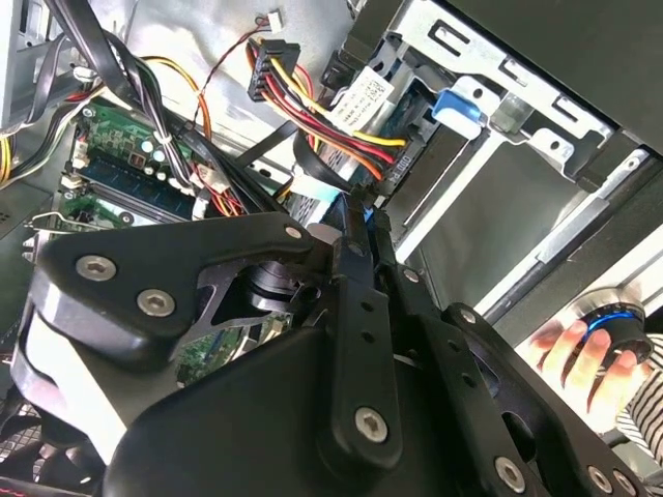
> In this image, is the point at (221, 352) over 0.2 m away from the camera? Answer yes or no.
Yes
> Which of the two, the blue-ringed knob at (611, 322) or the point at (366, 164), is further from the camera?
The blue-ringed knob at (611, 322)
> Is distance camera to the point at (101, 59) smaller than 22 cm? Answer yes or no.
Yes
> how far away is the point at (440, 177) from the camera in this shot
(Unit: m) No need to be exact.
0.16 m
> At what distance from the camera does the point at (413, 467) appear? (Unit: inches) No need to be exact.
3 in
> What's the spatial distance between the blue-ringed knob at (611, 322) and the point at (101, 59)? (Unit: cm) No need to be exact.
44 cm
